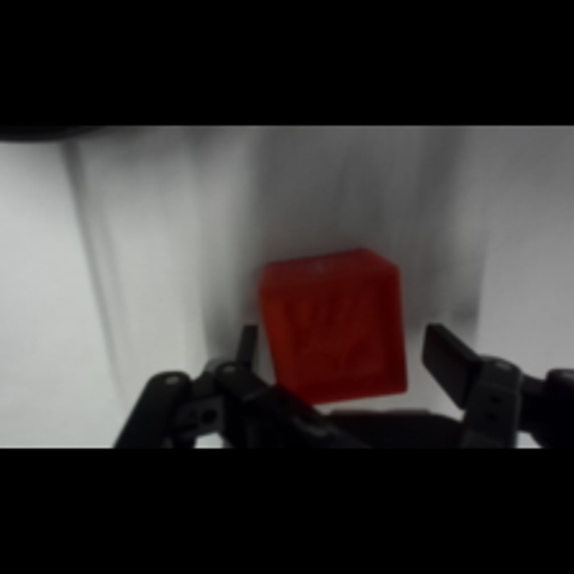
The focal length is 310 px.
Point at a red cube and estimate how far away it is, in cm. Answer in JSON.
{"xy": [334, 324], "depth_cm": 13.4}
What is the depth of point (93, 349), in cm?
18.6
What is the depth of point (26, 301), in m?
0.179
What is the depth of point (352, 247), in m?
0.165
